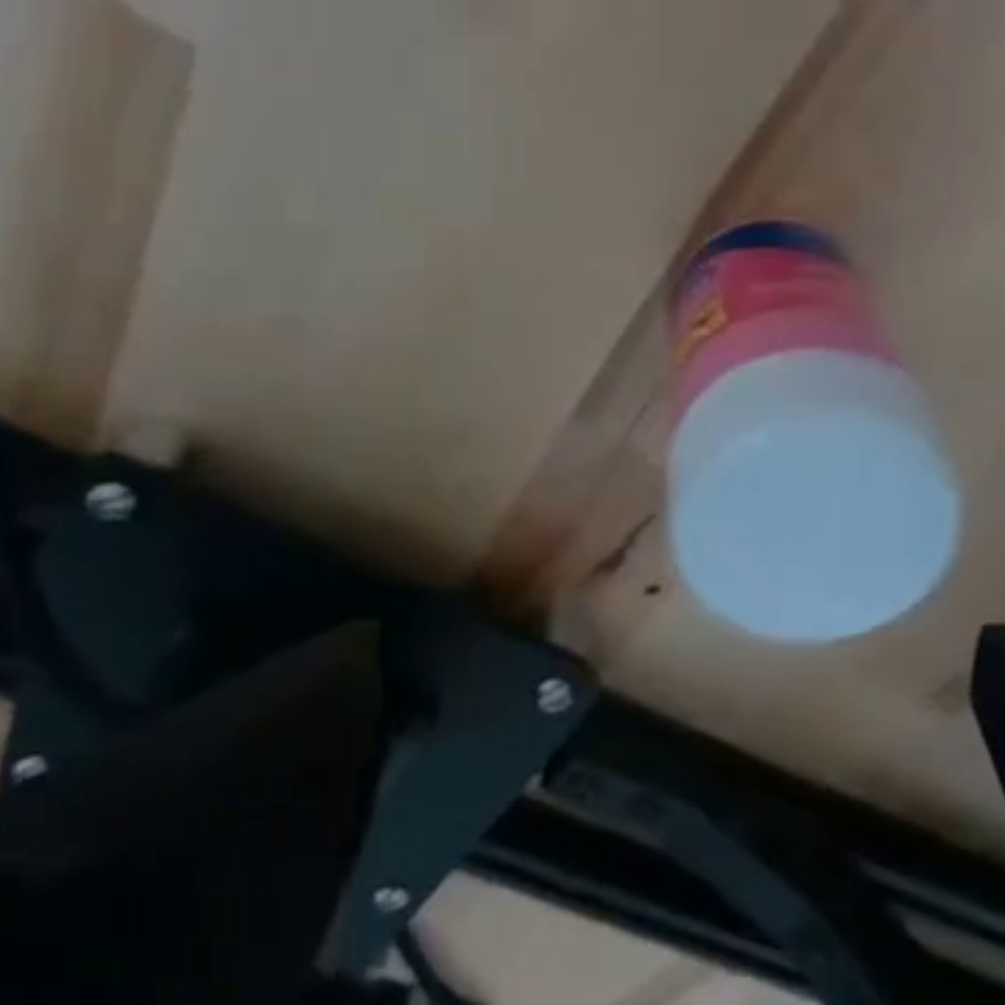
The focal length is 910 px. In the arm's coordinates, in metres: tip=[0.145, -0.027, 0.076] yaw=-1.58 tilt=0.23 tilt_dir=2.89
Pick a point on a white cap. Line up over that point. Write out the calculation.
White cap: at (810, 442)
Going straight down, the gripper lands at: (689, 576)
Gap right in the image ≈ 0.015 m
Gap up in the image ≈ 0.020 m
Image right, in the arm's axes = (cos(yaw), sin(yaw)) = (cos(-1.58), sin(-1.58)) = (-0.009, -1.000)
Image up, in the arm's axes = (-sin(yaw), cos(yaw)) = (1.000, -0.009)
Move = gap right · image right + gap up · image up = 0.015 · (-0.009, -1.000) + 0.020 · (1.000, -0.009) = (0.020, -0.015) m
Target = tip + move = (0.145, -0.027) + (0.020, -0.015) = (0.165, -0.042) m
Distance to move = √(0.020² + (-0.015)²) = 0.025 m
Lined up to begin with (within 0.02 m)? 0.025 ≥ 0.02, so no
